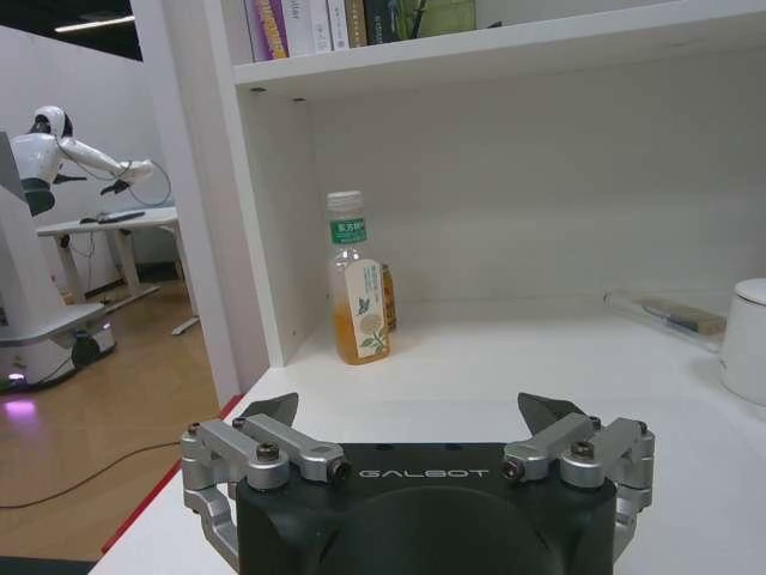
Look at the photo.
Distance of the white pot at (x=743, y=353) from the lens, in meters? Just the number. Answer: 0.416
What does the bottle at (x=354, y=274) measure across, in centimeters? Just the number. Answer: 6.0
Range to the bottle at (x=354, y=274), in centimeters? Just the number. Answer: 54.0
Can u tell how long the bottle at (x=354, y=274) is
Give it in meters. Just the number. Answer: 0.204
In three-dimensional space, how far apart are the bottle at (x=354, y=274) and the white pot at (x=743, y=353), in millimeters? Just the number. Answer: 383
